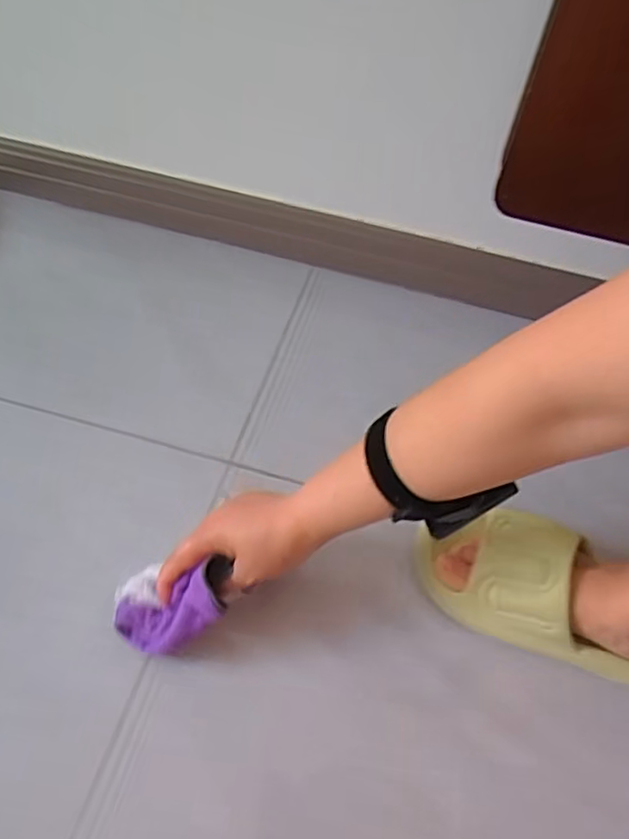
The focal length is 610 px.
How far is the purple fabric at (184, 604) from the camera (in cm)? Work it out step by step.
Edges: (115, 604), (227, 604)
Actual size ≈ 9.0 cm
Size in pixels = 227 - 115 = 112 px
Distance from the camera = focal length * actual size / size in pixels = 610 * 9.0 / 112 = 49.0 cm
